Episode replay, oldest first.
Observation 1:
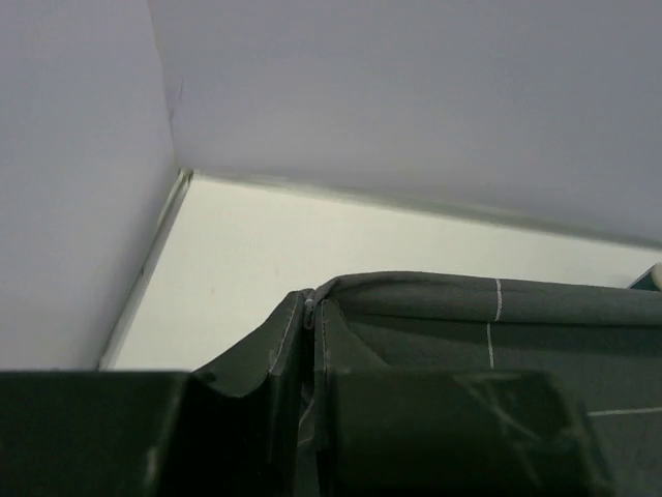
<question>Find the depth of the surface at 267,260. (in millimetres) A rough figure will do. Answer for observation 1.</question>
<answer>I'd estimate 662 millimetres.</answer>
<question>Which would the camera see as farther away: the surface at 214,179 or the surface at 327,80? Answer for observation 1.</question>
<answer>The surface at 214,179.</answer>
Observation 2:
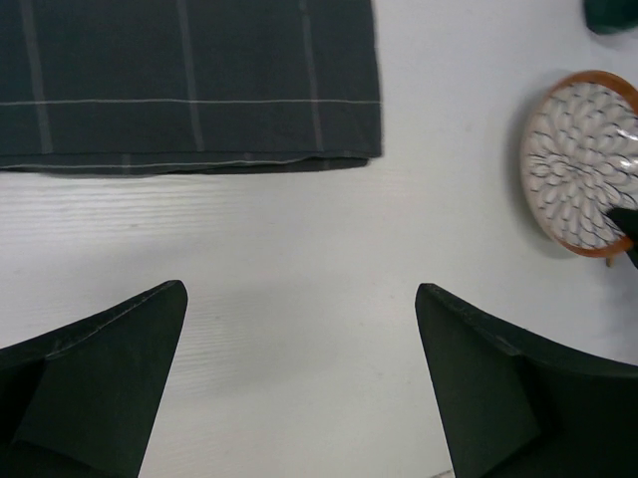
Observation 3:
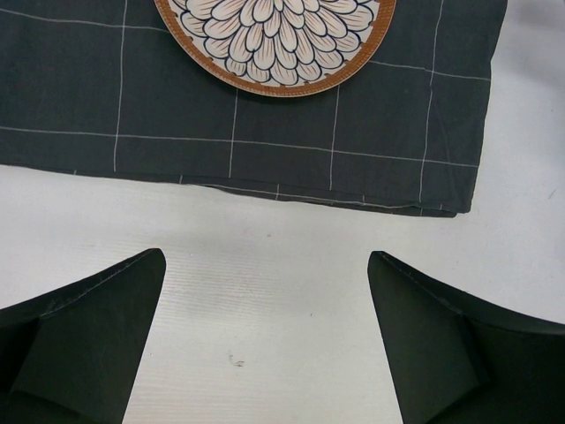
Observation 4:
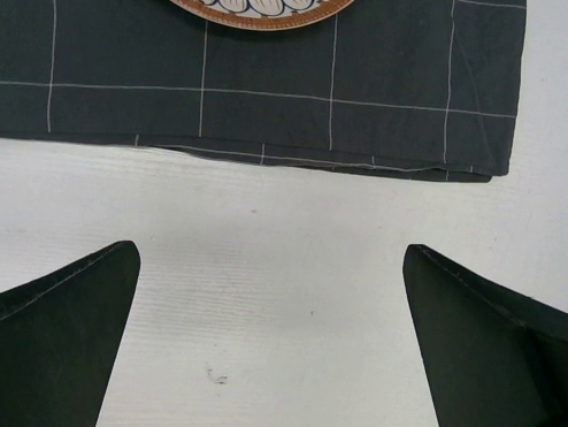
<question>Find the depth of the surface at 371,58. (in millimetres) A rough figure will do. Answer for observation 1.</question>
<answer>Approximately 608 millimetres.</answer>
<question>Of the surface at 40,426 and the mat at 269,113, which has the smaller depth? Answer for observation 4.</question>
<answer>Looks like the surface at 40,426.</answer>
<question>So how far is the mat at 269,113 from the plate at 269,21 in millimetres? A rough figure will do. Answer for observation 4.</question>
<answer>61 millimetres</answer>
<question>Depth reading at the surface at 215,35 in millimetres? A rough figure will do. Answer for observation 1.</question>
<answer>Estimated at 604 millimetres.</answer>
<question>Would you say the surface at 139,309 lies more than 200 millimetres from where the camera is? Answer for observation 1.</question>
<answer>Yep.</answer>
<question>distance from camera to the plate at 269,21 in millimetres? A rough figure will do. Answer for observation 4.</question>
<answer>290 millimetres, roughly.</answer>
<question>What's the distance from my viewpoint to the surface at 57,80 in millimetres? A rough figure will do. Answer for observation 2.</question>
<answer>That's 245 millimetres.</answer>
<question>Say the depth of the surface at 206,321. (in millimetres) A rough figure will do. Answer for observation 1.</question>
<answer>About 588 millimetres from the camera.</answer>
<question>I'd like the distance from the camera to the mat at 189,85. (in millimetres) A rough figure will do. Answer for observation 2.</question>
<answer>That's 281 millimetres.</answer>
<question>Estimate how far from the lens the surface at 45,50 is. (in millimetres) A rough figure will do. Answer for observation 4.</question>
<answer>That's 283 millimetres.</answer>
